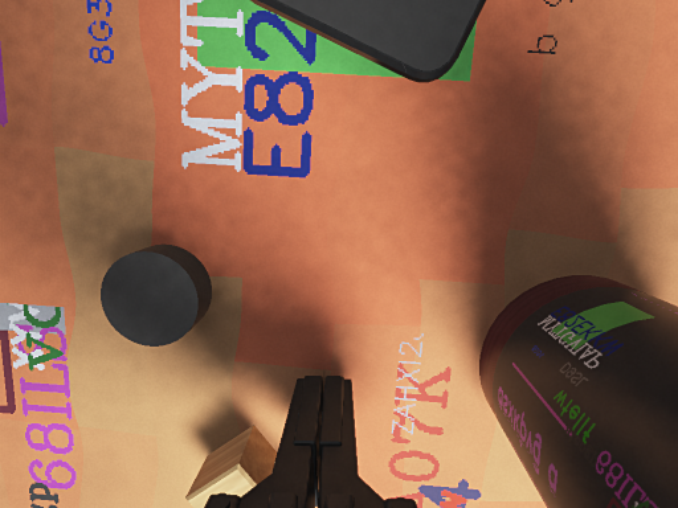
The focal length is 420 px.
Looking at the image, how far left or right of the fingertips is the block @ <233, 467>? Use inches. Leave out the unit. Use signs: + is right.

-1.1

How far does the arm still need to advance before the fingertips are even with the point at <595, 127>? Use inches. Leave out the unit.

0.9

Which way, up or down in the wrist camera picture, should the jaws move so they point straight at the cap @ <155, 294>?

up

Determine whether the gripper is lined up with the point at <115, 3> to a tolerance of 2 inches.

No.

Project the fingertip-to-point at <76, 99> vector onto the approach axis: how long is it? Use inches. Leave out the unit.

1.0

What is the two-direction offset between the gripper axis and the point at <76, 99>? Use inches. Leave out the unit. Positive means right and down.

(-3.2, -4.0)

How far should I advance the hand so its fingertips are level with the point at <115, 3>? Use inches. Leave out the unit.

1.2

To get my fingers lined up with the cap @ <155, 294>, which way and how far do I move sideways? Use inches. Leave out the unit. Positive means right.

-2.1

